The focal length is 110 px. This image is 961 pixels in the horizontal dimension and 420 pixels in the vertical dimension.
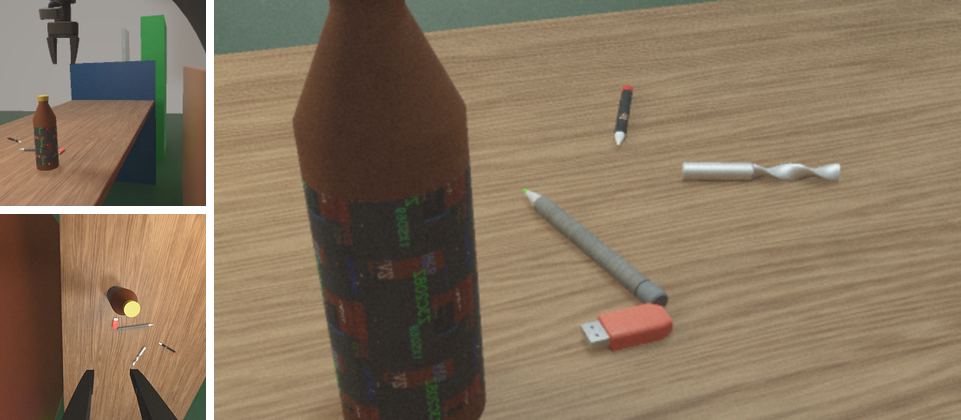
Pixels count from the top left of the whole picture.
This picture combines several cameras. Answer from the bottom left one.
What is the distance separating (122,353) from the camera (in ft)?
1.56

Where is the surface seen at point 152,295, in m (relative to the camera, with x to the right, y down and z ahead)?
(0.184, -0.078, 0.398)

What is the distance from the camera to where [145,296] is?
39.8cm

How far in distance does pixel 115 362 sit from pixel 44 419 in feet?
3.03

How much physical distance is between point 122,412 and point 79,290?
0.69 meters

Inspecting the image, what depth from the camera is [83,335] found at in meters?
0.44

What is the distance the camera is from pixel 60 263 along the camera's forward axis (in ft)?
1.15

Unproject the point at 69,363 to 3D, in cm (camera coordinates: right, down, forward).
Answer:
(-14.7, 20.8, 48.2)

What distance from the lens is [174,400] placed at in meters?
0.59

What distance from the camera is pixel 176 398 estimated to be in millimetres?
586

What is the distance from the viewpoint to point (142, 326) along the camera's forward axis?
1.392ft

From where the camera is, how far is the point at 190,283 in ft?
1.28

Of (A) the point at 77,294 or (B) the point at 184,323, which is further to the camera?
(B) the point at 184,323

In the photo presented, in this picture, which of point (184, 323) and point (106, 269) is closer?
point (106, 269)

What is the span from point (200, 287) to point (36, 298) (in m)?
0.78

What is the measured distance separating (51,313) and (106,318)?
613 mm
